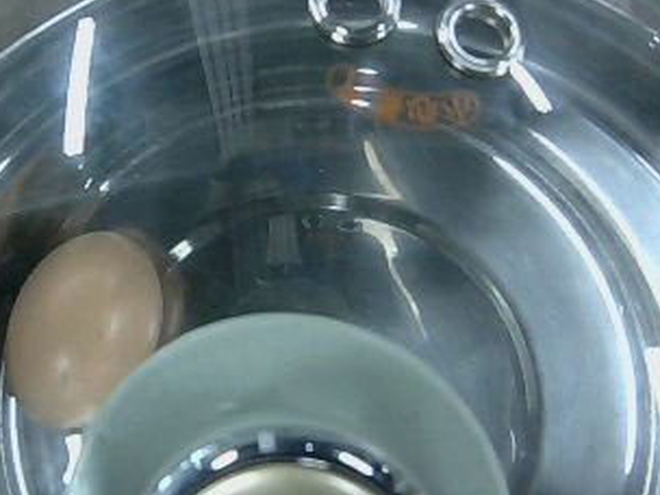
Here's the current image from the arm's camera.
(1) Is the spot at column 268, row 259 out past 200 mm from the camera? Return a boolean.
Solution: True
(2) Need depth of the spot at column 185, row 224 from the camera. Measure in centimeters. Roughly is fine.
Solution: Approximately 28 cm.
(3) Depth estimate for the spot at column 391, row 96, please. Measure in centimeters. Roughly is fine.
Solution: Approximately 25 cm.
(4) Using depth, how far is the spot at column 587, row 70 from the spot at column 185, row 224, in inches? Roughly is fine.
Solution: Approximately 5 in.
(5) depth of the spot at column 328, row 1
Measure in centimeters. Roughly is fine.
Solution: Approximately 22 cm.
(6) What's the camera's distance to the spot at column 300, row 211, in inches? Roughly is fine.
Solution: Approximately 11 in.
